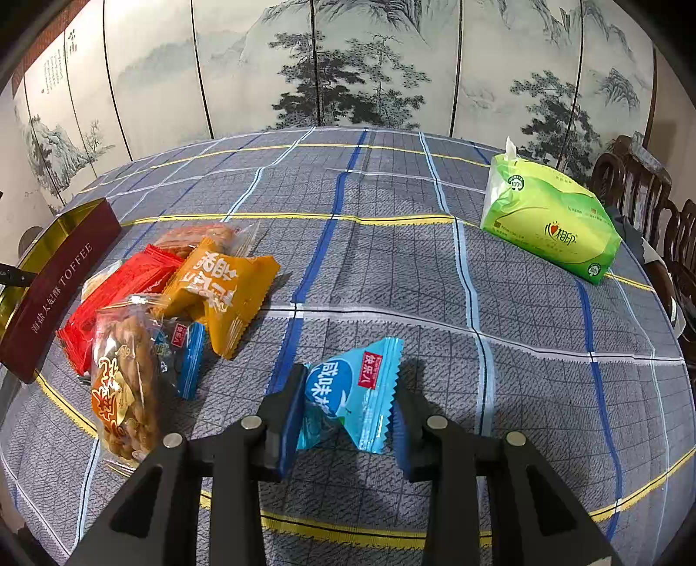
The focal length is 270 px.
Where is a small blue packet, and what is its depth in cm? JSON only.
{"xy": [349, 390], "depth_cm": 9.5}
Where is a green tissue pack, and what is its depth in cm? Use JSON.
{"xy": [535, 207], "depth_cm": 16.3}
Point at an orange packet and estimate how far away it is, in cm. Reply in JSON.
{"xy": [230, 285], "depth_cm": 13.4}
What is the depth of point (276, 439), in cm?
7.0
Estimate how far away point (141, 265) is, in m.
0.156
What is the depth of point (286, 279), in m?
0.173
